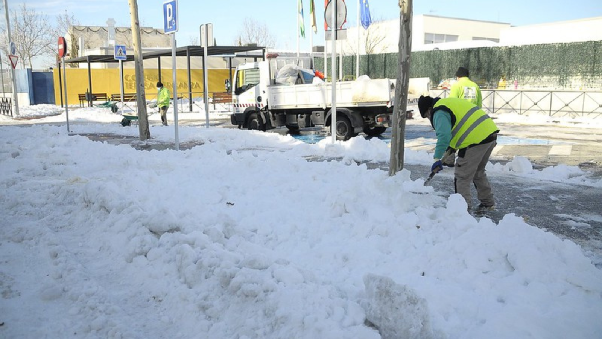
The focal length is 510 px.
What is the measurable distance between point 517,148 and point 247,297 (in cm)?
1107

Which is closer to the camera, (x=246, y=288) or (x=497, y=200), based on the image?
(x=246, y=288)

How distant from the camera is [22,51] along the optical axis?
172 ft

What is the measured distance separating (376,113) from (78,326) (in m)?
12.0

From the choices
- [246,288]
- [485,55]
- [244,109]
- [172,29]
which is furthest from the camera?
[485,55]

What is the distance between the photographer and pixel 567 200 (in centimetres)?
724

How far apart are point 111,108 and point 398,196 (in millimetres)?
25820

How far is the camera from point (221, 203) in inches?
256

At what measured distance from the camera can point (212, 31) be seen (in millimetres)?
13547

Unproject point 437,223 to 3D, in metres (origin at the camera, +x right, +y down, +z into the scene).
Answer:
(1.35, 0.54, 5.09)

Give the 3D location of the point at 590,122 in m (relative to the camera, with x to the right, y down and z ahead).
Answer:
(11.17, -1.81, 19.88)

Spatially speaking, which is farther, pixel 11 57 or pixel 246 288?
pixel 11 57

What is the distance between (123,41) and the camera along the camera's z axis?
59.7 metres

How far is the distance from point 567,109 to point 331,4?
17274mm

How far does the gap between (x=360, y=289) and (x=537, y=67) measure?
26.4 metres

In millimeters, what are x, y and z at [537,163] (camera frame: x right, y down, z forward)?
(4897, -129, 10680)

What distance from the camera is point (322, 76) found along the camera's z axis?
62.0 feet

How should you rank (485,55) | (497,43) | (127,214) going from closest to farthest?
(127,214), (485,55), (497,43)

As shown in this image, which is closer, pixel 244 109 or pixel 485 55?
pixel 244 109

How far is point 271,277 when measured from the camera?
399 centimetres

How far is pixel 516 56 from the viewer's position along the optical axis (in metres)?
27.5

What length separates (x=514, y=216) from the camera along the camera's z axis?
4.62 m

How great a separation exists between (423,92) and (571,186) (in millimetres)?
7807
